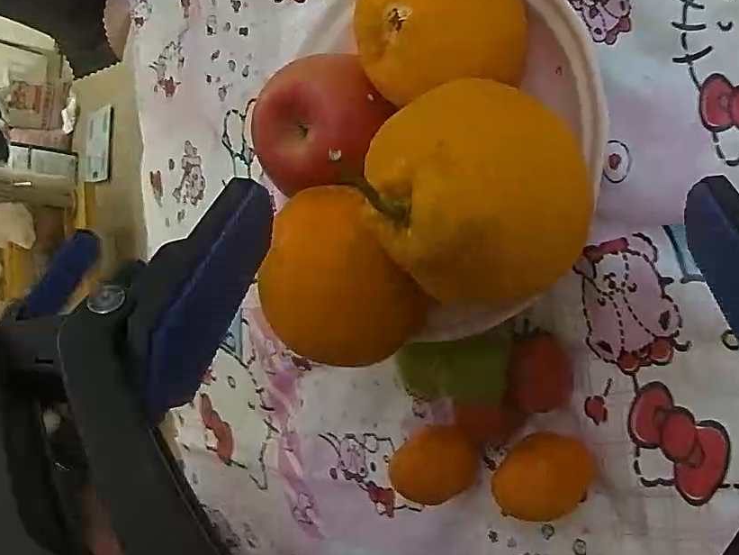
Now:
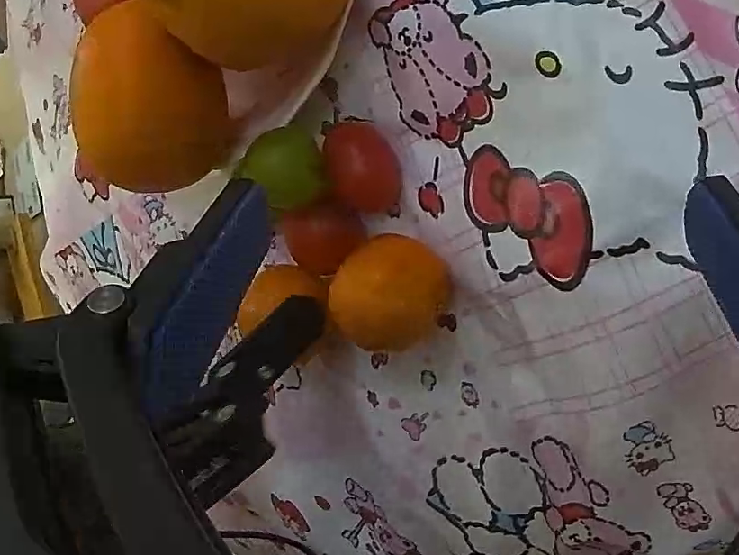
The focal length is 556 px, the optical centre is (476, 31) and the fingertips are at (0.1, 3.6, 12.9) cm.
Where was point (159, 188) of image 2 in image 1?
[344, 366]
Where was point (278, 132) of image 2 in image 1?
[470, 340]
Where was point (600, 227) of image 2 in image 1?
[734, 468]
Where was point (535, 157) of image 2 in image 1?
[697, 403]
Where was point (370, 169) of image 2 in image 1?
[548, 380]
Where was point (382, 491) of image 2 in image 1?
out of view
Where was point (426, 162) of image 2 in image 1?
[599, 379]
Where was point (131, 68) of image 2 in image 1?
[341, 275]
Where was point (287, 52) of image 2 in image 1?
[505, 297]
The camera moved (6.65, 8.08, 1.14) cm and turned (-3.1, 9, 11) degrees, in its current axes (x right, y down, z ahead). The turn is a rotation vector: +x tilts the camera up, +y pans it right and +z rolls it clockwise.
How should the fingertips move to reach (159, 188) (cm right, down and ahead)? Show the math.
Match in image 1: (344, 366)
Lens distortion: too large to triangulate
Estimated depth ≈ 18.9 cm
Right of the camera ≈ -12.6 cm
Down from the camera ≈ 6.3 cm
Offset = (right, down, depth) - fingertips = (-12.6, 6.3, 18.9) - (0.1, 3.6, 12.9) = (-12.7, 2.7, 6.0) cm
Would the fingertips close on that exact spot? no
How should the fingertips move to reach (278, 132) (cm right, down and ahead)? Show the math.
Match in image 1: (470, 340)
Lens distortion: too large to triangulate
Estimated depth ≈ 19.5 cm
Right of the camera ≈ -7.4 cm
Down from the camera ≈ 3.8 cm
Offset = (right, down, depth) - fingertips = (-7.4, 3.8, 19.5) - (0.1, 3.6, 12.9) = (-7.5, 0.2, 6.6) cm
Would the fingertips close on that exact spot? no
